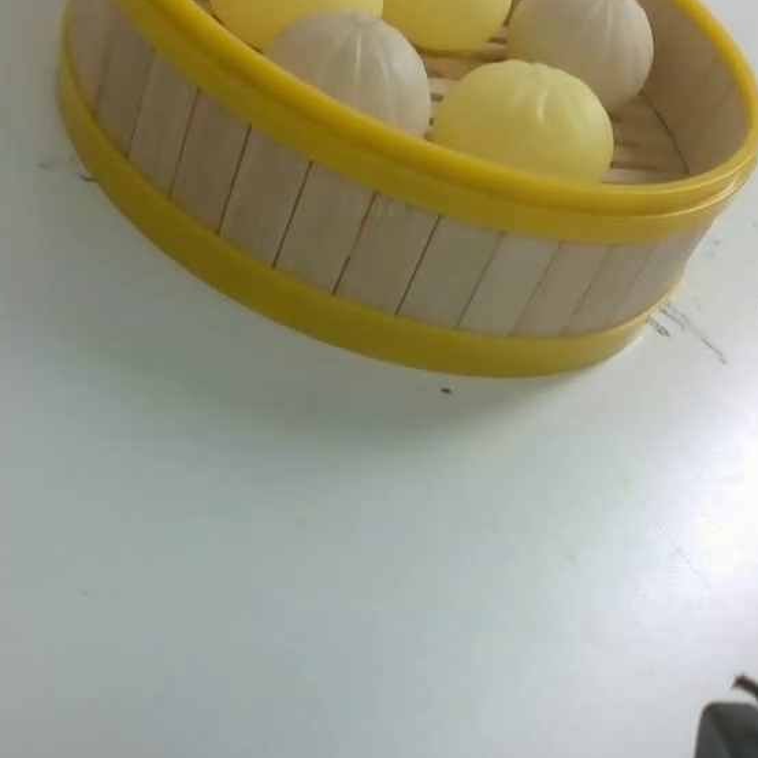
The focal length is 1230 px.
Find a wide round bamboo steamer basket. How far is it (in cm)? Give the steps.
Pixel: (467, 267)
Opposite edges: (92, 175), (747, 175)
Size in pixels = 747 - 92 = 655 px
Actual size ≈ 19.7 cm
Depth = focal length × actual size / size in pixels = 1230 × 19.7 / 655 = 37.0 cm
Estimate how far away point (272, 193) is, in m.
0.333
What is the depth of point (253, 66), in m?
0.316
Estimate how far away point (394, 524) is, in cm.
31.8
